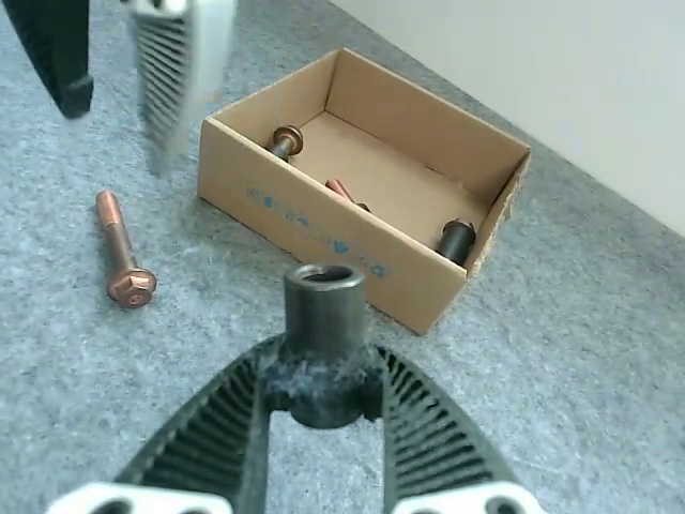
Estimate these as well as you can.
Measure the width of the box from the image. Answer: ~15.9 centimetres
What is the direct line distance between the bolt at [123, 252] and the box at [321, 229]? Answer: ~9.4 centimetres
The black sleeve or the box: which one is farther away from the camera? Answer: the box
